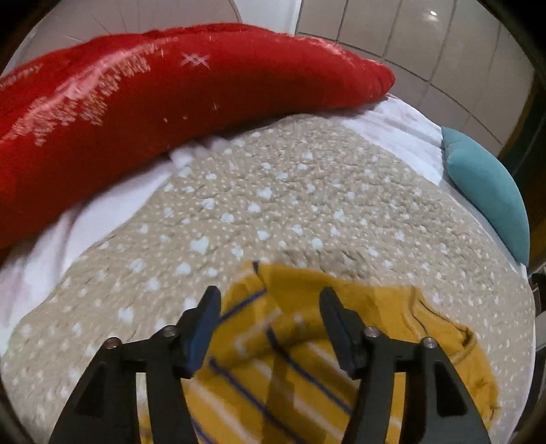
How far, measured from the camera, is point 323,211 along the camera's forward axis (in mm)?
238

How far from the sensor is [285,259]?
0.654ft

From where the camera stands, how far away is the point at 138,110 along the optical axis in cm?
17.5

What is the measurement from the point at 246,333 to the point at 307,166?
0.730 ft

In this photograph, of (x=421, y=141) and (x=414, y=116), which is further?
(x=414, y=116)

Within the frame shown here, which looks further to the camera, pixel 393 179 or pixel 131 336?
pixel 393 179

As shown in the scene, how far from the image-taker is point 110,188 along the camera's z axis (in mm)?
223

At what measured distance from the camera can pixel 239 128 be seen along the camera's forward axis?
0.992 ft

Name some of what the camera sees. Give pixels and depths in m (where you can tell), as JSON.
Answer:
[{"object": "white sheet", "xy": [102, 212], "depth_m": 0.201}, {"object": "quilt", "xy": [273, 191], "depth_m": 0.241}, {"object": "teal cushion", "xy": [488, 191]}, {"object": "long red pillow", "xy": [154, 96], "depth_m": 0.177}]

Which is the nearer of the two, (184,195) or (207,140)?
(184,195)

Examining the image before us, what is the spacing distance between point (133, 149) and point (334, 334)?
10.94 inches

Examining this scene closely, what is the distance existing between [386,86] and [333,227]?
0.777m

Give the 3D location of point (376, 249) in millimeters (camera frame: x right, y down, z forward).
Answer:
(125, 17, 220)

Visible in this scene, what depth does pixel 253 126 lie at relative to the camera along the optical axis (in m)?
0.314

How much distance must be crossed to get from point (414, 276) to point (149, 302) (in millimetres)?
285

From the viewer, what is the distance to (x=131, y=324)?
14.2 cm

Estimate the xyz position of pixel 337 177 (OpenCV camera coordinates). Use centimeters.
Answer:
(9.3, -7.9, 26.9)

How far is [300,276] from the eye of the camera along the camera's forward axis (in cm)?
17.2
